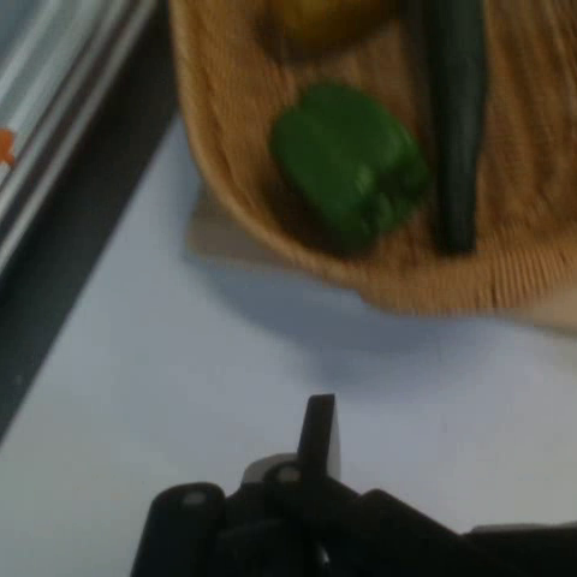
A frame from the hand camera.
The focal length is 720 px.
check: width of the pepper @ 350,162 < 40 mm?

nope

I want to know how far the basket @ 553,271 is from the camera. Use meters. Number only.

0.346

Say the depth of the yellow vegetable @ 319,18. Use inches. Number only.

17.0

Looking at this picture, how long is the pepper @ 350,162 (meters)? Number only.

0.090

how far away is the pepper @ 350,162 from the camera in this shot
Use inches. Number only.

14.7

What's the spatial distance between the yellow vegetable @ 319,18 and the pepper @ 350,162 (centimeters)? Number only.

11.4

